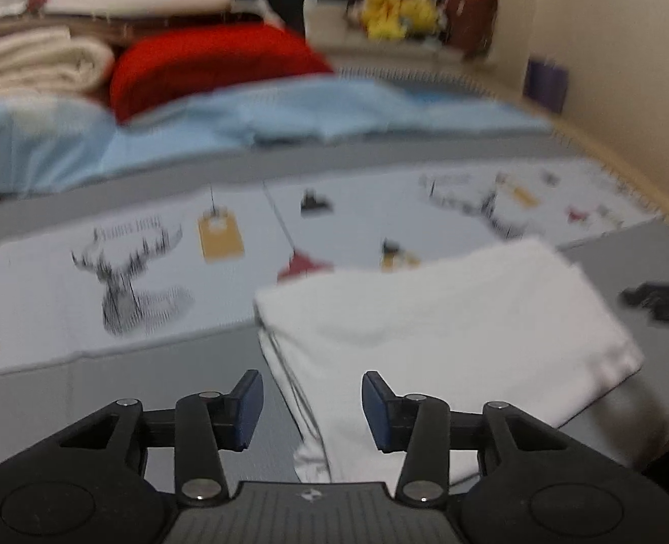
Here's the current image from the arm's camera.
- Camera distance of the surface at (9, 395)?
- 30.4 centimetres
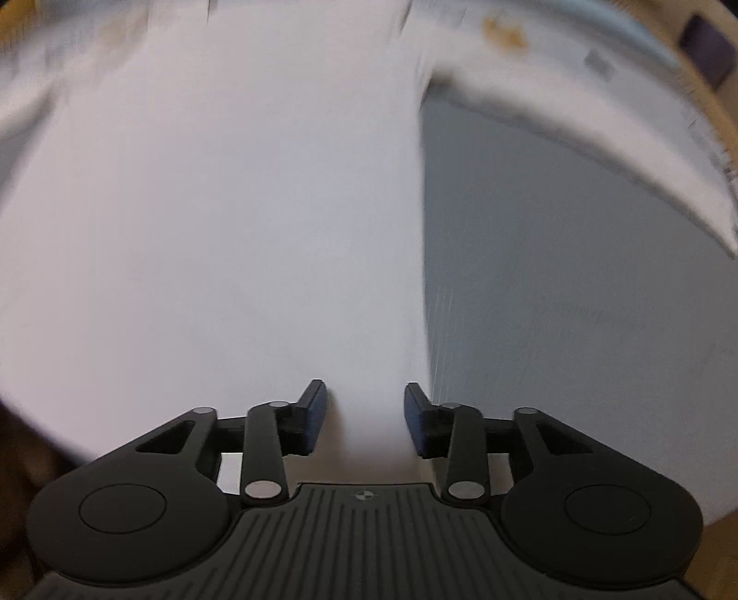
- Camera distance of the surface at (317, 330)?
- 18.7 centimetres
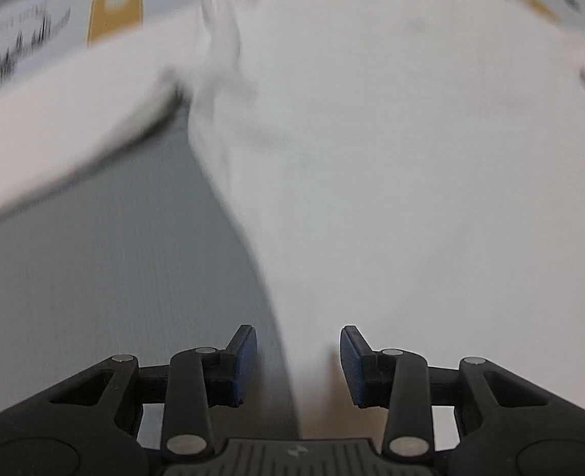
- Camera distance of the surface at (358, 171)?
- 25.0 centimetres
